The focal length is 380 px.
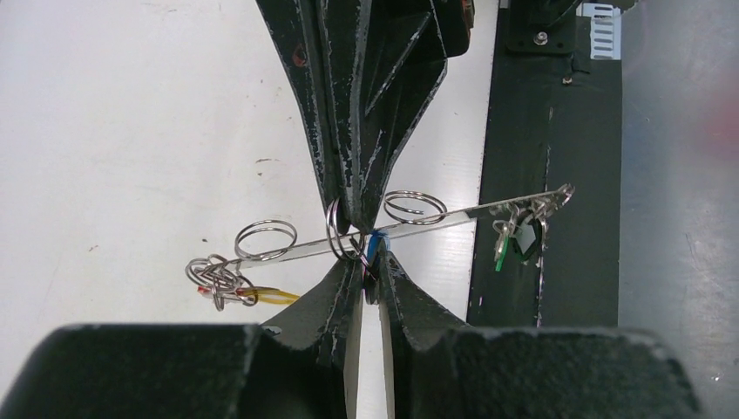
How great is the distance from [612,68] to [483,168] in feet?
0.555

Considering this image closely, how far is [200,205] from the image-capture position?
411mm

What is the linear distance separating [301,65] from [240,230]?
1.035ft

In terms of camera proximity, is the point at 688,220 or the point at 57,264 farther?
the point at 57,264

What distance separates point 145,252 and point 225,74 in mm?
223

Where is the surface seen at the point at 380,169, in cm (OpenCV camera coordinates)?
(0.2, -1.5, 13.3)

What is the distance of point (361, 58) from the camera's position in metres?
0.108

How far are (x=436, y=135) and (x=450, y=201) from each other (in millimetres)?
72

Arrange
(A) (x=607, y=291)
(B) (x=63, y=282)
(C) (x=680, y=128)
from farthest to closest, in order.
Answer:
(B) (x=63, y=282) → (C) (x=680, y=128) → (A) (x=607, y=291)

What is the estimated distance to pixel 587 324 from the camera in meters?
0.328

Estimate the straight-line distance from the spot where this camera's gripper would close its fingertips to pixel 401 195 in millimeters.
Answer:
233

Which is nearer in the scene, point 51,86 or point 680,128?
point 680,128

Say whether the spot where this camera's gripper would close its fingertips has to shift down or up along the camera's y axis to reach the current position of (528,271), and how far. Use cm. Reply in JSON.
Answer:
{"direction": "down", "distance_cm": 3.6}

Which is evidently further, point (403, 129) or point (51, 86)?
point (51, 86)

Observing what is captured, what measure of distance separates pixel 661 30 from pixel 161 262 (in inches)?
22.84

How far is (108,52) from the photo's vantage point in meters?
0.480

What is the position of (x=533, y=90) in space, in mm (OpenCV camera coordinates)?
(164, -126, 389)

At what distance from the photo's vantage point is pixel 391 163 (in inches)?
5.42

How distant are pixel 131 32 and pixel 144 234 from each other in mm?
273

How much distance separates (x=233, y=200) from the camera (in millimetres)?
408

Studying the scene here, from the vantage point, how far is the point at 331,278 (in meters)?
0.112

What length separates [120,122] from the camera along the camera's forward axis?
45.1 centimetres

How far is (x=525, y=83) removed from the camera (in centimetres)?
39.3

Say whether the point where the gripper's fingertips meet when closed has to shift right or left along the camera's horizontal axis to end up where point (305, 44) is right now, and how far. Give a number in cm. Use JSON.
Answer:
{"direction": "left", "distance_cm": 1.9}

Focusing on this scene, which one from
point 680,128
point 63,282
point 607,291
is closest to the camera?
point 607,291

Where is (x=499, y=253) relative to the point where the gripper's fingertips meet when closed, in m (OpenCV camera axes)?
(0.117, 0.019, 0.200)

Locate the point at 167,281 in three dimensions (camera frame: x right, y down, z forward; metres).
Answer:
(-0.218, 0.072, 0.396)
